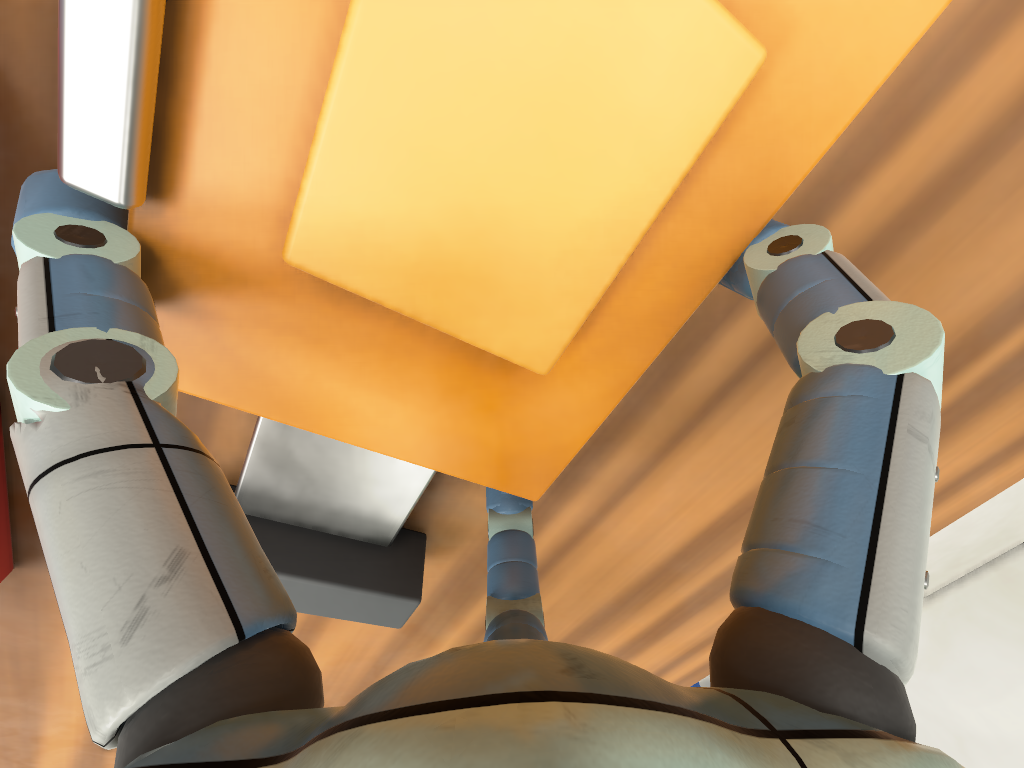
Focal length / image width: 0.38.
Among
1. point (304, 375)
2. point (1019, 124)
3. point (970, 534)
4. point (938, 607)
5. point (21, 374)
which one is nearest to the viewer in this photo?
point (21, 374)

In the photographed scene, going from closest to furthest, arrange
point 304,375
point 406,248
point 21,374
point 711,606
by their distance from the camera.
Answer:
point 21,374, point 406,248, point 304,375, point 711,606

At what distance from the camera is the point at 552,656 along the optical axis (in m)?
0.03

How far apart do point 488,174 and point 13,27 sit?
0.12 metres

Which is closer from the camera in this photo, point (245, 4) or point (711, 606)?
point (245, 4)

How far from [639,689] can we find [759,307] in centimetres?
8.5

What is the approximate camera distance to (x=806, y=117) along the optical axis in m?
0.08

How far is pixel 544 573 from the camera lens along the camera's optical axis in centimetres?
23.2

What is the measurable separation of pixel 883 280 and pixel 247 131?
0.20 m

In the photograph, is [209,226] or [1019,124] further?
[1019,124]

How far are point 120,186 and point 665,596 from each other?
300mm

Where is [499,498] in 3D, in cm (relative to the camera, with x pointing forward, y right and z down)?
(15.7, -0.5, 4.3)

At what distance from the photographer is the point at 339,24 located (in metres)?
0.07

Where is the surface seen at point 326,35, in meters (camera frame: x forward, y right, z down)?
(0.069, -0.031, -0.058)

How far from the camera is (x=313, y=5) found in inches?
2.63

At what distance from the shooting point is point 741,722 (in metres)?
0.04

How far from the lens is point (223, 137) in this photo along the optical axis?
0.247 ft

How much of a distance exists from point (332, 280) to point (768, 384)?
169 mm

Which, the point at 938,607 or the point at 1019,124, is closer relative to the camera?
the point at 1019,124

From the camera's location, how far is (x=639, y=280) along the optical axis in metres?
0.10

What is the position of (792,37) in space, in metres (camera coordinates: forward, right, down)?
(0.075, 0.051, -0.063)

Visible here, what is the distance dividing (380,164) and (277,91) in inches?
0.94

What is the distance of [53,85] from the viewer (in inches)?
3.88
